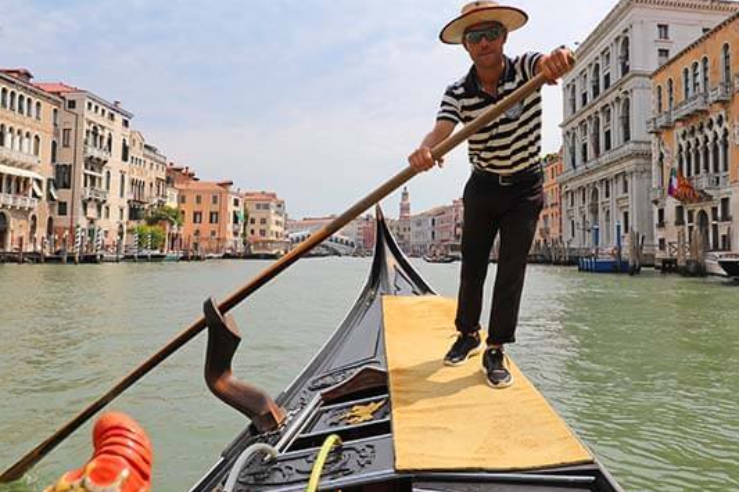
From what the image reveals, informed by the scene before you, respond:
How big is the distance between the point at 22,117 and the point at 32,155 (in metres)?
1.52

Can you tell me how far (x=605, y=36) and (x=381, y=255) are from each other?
2546 centimetres

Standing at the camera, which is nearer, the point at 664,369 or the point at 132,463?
the point at 132,463

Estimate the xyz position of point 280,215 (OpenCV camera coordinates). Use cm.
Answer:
(-894, -311, 6131)

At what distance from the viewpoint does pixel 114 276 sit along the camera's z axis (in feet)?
50.7

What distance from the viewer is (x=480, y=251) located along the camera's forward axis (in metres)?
1.94

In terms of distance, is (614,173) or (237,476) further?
(614,173)

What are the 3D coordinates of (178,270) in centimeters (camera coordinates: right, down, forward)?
(-647, 83, 2059)

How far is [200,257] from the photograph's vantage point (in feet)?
124

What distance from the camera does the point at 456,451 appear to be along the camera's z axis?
114 cm

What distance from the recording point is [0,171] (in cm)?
2150

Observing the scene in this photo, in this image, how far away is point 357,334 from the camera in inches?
108

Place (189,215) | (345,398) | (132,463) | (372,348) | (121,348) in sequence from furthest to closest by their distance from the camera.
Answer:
(189,215)
(121,348)
(372,348)
(345,398)
(132,463)

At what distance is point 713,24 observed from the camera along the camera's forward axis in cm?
2405

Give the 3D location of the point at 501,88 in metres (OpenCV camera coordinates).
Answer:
(0.37, -0.45, 1.74)

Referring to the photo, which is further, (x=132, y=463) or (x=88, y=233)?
(x=88, y=233)

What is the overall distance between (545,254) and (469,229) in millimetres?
29315

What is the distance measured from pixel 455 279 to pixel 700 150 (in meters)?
8.34

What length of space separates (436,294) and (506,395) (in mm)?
1969

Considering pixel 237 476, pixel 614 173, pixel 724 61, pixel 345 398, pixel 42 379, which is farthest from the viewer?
pixel 614 173

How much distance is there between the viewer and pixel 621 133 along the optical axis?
2467 cm

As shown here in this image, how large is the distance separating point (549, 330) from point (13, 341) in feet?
15.7

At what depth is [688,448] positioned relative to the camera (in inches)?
97.1
